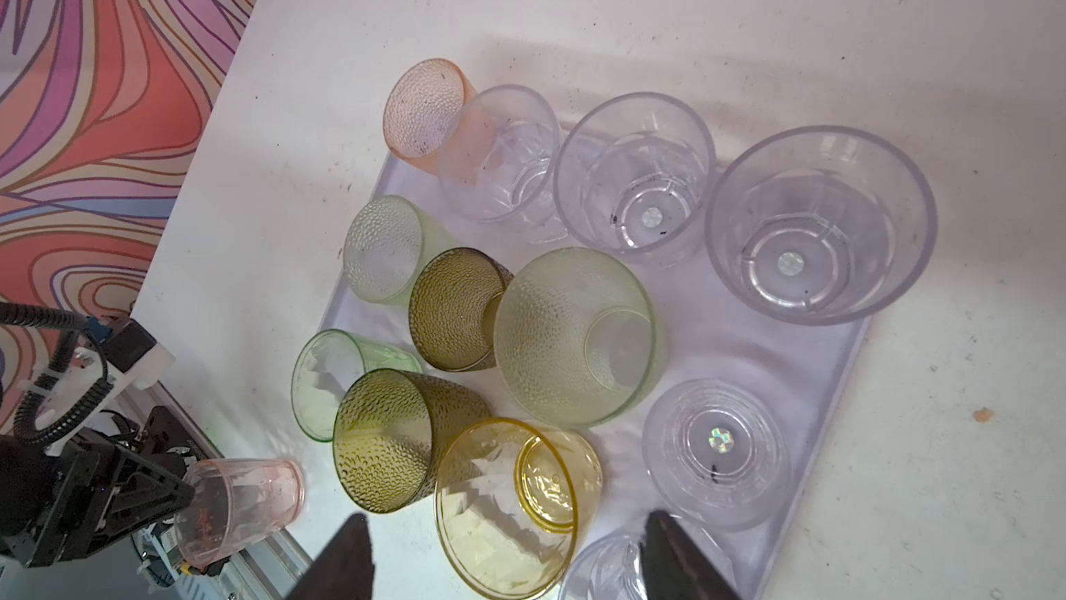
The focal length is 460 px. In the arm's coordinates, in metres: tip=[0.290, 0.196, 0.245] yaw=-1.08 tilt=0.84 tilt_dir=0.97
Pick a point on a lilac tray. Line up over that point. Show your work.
Lilac tray: pixel (816, 377)
Spot straight below the gripper: (658, 447)
Gap right in the picture: about 0.089 m
Gap up in the picture: about 0.039 m
Picture right, in the arm's axes = (cos(yaw), sin(yaw)) = (cos(-1.08), sin(-1.08)) = (0.471, -0.882)
Picture up, in the arm's axes = (-sin(yaw), cos(yaw)) = (0.882, 0.471)
Move = gap right * picture right + gap up * picture up = 0.089 * (0.471, -0.882) + 0.039 * (0.882, 0.471) = (0.076, -0.060) m
Target = tip + move = (0.290, 0.196) + (0.076, -0.060) = (0.366, 0.136) m
Length of the move = sqrt(0.076^2 + (-0.060)^2) = 0.097 m
Lined up before moving (within 0.02 m)? 0.097 >= 0.02, so no
